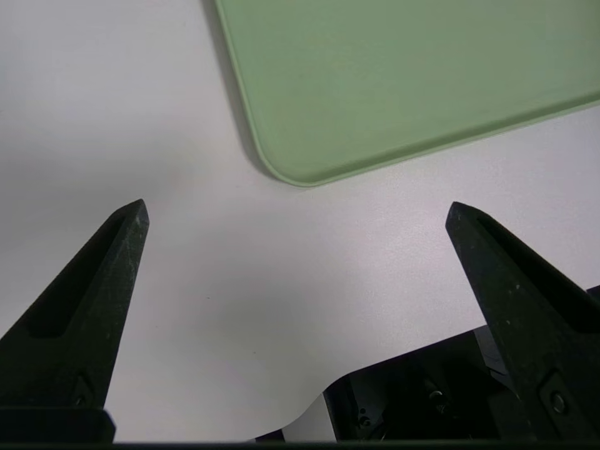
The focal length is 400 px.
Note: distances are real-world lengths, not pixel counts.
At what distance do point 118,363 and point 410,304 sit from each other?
0.695 feet

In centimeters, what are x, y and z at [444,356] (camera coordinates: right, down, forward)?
(12.4, 11.4, 35.9)

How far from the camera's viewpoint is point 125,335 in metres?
0.259

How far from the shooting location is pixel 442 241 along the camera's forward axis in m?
0.306

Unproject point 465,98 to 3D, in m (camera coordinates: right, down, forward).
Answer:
(0.116, -0.089, 0.295)

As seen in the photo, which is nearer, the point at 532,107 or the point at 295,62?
the point at 295,62

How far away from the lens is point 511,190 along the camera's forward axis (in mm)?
315

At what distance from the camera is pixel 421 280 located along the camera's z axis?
1.003ft

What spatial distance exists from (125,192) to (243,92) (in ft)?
0.324

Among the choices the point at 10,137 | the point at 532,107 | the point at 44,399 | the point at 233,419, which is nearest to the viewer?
the point at 44,399

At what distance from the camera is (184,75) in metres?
0.250

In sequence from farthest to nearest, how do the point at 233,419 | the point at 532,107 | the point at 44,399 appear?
the point at 532,107, the point at 233,419, the point at 44,399

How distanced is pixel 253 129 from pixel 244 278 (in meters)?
0.099

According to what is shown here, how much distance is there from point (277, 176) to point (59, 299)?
19.3 centimetres

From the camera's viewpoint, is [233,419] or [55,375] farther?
[233,419]

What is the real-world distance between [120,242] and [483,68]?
28.8 centimetres

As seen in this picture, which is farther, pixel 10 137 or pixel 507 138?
pixel 507 138

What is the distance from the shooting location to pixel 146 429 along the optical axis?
0.270 meters

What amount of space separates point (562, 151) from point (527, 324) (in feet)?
0.935

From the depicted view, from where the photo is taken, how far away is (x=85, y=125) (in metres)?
0.239

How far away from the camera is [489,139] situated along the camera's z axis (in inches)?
12.02

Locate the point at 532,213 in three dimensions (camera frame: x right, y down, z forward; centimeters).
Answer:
(17.6, -0.9, 32.1)

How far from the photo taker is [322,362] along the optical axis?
0.967ft
